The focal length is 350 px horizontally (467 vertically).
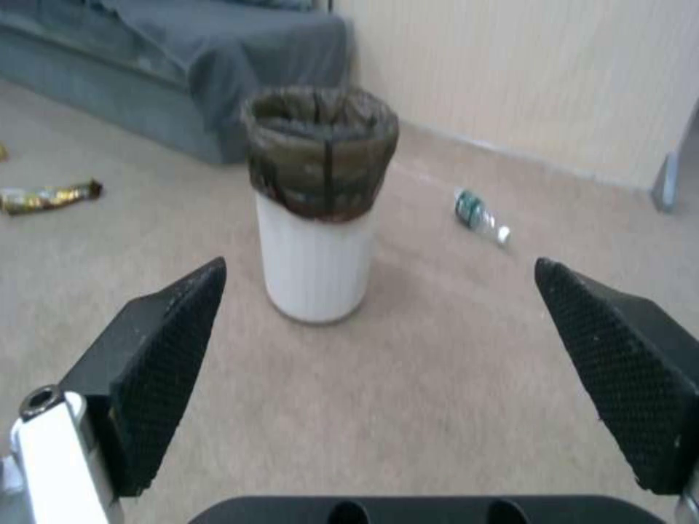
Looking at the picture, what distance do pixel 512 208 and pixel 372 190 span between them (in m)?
0.694

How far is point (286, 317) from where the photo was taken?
663mm

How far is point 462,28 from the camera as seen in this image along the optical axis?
1.377 m

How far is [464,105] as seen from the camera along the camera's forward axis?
1474 mm

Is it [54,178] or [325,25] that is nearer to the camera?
[54,178]

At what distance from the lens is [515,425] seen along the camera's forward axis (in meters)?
0.537

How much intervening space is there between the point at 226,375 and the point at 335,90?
43.8cm

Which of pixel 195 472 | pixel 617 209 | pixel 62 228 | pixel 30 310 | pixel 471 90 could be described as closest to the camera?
pixel 195 472

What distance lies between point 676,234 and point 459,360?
865 millimetres

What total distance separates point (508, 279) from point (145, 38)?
1073mm

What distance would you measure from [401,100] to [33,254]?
4.407ft

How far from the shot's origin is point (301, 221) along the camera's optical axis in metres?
0.544

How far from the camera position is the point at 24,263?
0.714 metres

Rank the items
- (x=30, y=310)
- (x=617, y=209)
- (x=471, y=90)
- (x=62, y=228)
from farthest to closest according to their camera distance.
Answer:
(x=471, y=90)
(x=617, y=209)
(x=62, y=228)
(x=30, y=310)

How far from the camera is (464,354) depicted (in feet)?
2.068

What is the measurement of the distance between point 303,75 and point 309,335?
86.5 centimetres

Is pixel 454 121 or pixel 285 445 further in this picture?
pixel 454 121

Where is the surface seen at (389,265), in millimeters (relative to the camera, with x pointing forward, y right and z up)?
(800, 83, -5)

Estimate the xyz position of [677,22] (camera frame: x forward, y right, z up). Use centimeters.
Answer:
(109.4, 99.5, 55.1)

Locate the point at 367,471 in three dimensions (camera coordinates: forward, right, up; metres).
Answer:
(0.470, 0.020, -0.208)

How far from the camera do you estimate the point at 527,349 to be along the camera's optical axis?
653 millimetres

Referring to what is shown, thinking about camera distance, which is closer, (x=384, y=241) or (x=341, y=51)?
(x=384, y=241)

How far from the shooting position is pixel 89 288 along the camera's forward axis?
68.0 centimetres
